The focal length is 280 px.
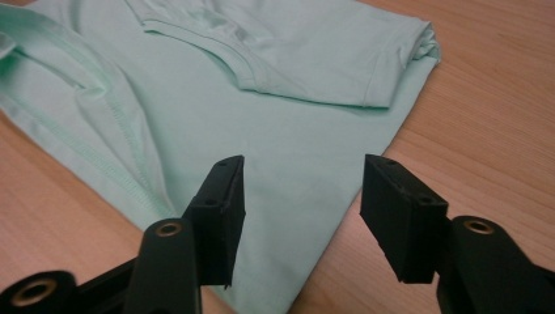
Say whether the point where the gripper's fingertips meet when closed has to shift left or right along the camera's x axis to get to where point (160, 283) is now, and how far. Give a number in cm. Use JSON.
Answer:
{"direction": "left", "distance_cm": 3.0}

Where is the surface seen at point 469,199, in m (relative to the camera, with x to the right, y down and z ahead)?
(0.120, 0.026, 0.175)

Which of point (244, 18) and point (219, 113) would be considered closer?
point (219, 113)

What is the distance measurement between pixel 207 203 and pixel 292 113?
0.471ft

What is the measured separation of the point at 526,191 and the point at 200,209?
0.686 feet

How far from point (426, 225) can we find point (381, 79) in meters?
0.179

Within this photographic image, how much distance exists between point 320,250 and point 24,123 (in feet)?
0.715

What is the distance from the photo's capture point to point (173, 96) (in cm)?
21.3

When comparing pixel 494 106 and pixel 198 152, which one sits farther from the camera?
pixel 494 106

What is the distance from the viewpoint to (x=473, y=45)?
25.7 cm

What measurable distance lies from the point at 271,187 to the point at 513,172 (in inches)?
6.33

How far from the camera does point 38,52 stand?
23.6 centimetres

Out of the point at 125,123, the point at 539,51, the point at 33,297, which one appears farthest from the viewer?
the point at 539,51

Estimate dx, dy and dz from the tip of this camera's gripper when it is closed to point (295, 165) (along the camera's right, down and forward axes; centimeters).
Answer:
(0.3, -0.3, 7.1)

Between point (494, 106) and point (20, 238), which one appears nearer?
point (20, 238)

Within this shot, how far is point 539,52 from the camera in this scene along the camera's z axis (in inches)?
9.98

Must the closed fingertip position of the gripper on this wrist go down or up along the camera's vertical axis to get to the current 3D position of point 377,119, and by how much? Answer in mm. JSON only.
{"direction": "up", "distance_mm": 36}

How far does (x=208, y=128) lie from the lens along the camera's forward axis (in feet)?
0.646

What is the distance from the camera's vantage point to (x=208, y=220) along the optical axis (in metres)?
0.070

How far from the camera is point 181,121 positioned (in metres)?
0.200

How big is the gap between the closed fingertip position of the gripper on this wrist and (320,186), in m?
0.067

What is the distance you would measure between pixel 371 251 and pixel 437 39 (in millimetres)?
215

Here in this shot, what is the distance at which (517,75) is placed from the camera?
23.7cm

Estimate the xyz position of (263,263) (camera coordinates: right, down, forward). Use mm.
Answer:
(-7, 56, 150)

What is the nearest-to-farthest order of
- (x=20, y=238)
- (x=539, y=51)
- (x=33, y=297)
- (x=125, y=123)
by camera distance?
1. (x=33, y=297)
2. (x=20, y=238)
3. (x=125, y=123)
4. (x=539, y=51)

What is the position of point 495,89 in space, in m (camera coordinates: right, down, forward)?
(0.177, -0.055, 0.227)

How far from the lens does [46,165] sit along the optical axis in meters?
0.182
